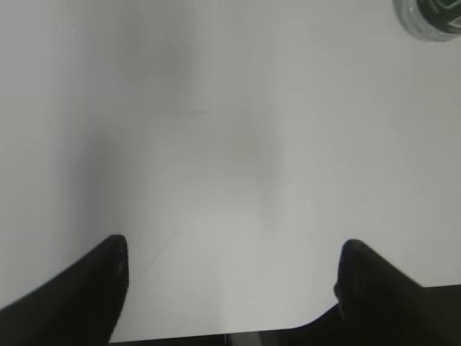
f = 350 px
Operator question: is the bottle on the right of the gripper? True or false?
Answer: True.
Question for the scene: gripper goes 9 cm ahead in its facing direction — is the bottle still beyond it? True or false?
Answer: True.
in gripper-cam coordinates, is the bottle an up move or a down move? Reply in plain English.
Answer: Shift up, then it points at the bottle.
